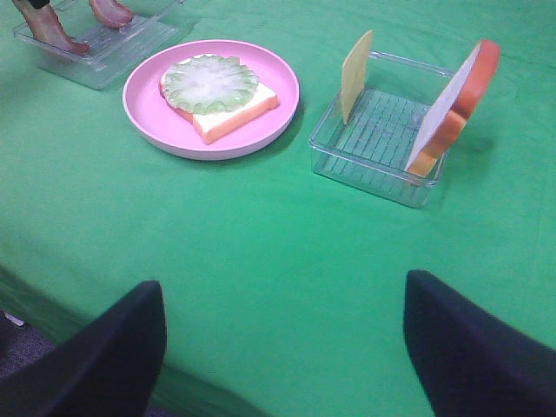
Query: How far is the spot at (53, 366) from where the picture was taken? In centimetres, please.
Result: 7.7 centimetres.
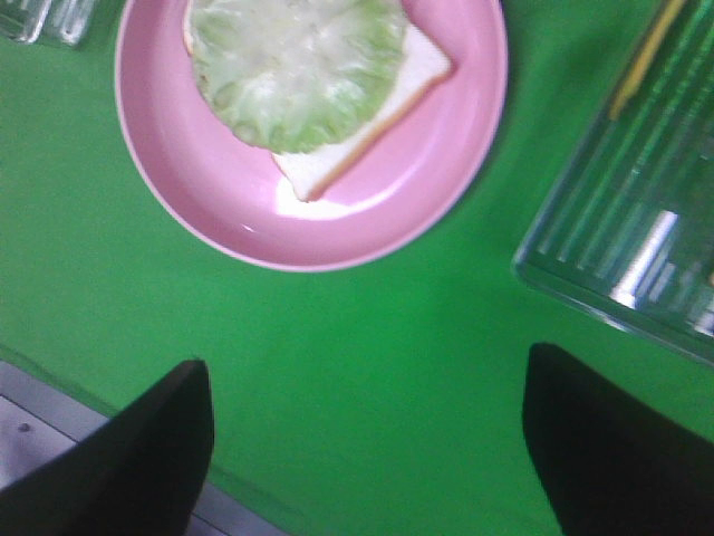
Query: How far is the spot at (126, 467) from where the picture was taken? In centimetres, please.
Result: 8.0 centimetres.
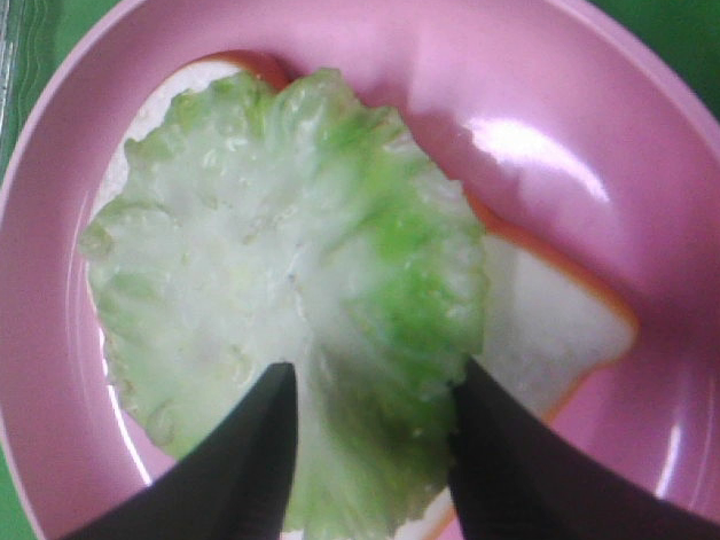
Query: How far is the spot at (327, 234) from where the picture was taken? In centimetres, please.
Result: 12.6 centimetres.
